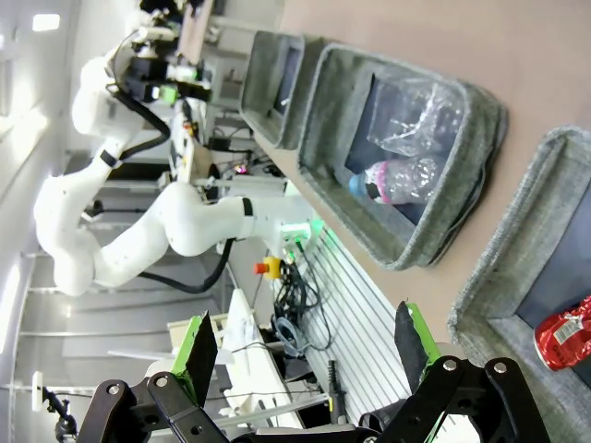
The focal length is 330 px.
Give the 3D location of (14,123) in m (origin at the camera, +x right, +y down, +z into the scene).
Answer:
(-2.816, -1.071, 2.443)

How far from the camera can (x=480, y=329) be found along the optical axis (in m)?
0.299

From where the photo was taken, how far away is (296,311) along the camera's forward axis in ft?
3.288

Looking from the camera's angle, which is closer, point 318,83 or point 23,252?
point 318,83

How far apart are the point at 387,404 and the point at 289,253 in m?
0.491

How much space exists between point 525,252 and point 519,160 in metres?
0.096

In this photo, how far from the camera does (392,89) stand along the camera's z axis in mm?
447

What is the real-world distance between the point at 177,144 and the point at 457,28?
2.646 m

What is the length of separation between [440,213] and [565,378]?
222mm

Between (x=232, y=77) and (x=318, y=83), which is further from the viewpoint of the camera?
(x=232, y=77)

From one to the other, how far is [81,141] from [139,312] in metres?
3.312

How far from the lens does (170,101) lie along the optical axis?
50.1cm

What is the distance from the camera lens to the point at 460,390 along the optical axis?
87 millimetres

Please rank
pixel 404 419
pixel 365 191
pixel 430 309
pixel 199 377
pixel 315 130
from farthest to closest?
1. pixel 315 130
2. pixel 365 191
3. pixel 430 309
4. pixel 199 377
5. pixel 404 419

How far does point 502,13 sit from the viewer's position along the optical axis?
27.9 centimetres

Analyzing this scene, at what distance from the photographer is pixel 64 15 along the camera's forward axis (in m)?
3.172

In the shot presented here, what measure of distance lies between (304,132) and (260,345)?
707 mm

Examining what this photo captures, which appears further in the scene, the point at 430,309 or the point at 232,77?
the point at 232,77

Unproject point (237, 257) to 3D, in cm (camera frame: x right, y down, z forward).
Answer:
(-62.0, 30.0, 368.2)

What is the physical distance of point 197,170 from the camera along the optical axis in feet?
7.849

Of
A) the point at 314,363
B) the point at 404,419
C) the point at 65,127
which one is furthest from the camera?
the point at 65,127

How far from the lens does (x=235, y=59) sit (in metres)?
2.136

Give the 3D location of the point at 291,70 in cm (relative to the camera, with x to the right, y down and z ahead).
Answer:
(-0.7, -37.1, 73.3)
